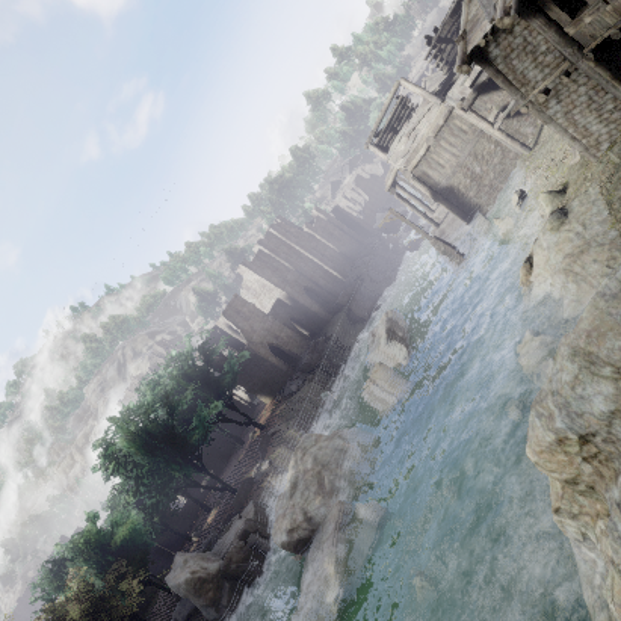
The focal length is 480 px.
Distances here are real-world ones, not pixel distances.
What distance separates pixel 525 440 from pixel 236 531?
21.9 m

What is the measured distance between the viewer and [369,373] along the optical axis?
107ft

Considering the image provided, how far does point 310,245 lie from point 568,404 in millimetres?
59037

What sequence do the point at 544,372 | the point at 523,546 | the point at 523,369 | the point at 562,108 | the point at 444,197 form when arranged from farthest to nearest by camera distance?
1. the point at 444,197
2. the point at 562,108
3. the point at 523,369
4. the point at 544,372
5. the point at 523,546

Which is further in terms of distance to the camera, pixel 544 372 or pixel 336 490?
pixel 336 490

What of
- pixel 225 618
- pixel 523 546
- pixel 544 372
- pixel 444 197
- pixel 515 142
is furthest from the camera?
pixel 444 197

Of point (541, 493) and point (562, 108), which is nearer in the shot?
point (541, 493)

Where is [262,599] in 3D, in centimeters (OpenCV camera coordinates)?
(-260, 1531, 2448)

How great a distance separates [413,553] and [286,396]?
32314mm

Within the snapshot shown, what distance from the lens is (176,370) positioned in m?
44.3

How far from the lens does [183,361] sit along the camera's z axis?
44.5 meters

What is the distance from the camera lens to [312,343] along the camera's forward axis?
5141 cm

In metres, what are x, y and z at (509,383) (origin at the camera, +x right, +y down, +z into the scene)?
(7.18, 2.71, 18.10)

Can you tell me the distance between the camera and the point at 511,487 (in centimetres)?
1463

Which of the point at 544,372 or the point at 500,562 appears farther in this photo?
the point at 544,372

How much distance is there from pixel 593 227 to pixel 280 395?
1457 inches

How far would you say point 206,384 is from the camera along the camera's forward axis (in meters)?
44.9

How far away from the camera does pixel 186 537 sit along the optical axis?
42711mm

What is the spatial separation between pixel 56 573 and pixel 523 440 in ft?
120

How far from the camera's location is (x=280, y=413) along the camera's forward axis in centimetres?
4571

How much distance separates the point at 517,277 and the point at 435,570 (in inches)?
519

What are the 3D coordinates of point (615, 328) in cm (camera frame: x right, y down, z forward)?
(508, 34, 855)

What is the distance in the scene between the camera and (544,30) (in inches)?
650
